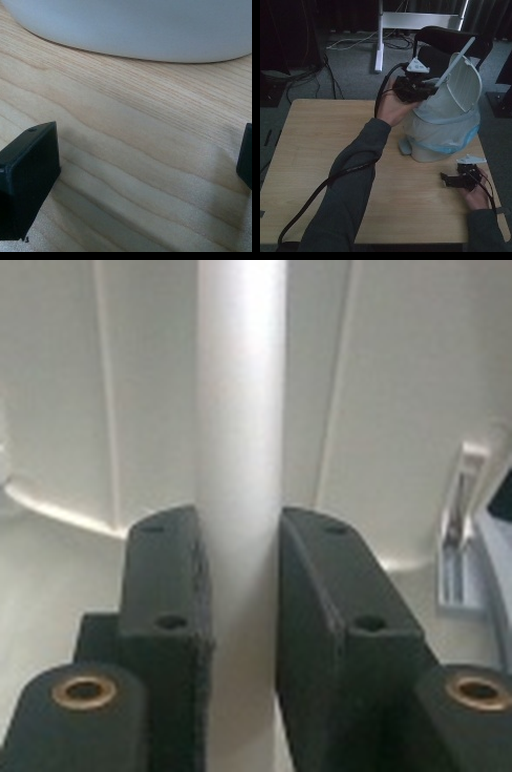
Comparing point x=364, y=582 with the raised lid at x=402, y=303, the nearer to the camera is point x=364, y=582.
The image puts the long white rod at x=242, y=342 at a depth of 10.1 centimetres.
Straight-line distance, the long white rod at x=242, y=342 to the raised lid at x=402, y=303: 9.9 centimetres.
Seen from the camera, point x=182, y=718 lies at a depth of 8.0 centimetres.
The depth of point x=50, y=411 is 22.7 centimetres.
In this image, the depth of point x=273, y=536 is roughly 11.0 centimetres.
